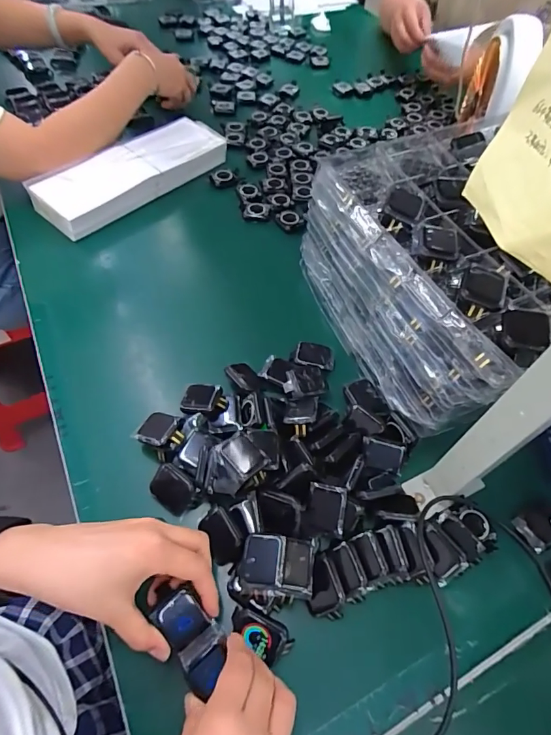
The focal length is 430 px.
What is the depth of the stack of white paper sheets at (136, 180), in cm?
68.0
